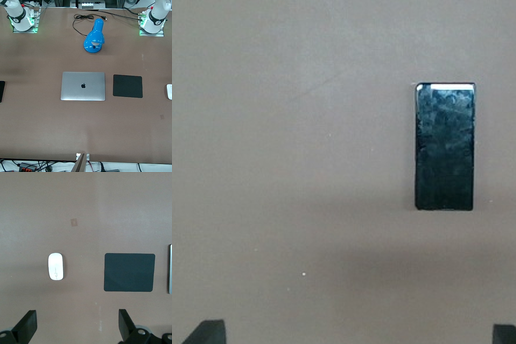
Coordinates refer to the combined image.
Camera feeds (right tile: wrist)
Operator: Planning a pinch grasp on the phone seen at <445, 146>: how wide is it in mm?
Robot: 73
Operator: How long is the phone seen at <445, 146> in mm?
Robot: 154
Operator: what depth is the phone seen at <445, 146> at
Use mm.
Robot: 554
